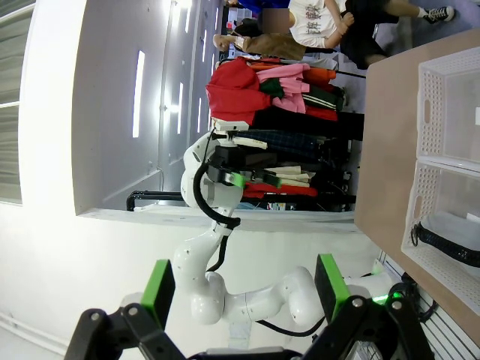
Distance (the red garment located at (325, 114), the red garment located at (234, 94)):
64.3 centimetres
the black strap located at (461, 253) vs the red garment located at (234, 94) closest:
The black strap
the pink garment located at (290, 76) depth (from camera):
171.1 centimetres
